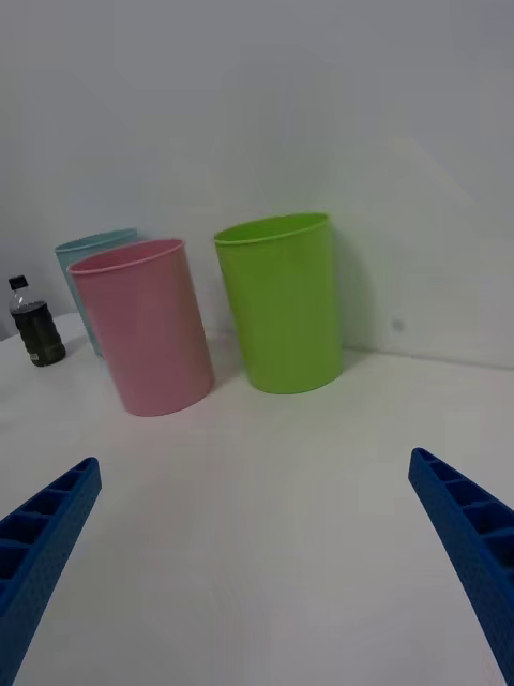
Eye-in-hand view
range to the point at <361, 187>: 51.9 centimeters.
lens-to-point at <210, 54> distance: 55.0 centimeters.
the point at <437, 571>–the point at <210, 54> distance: 63.5 centimeters.
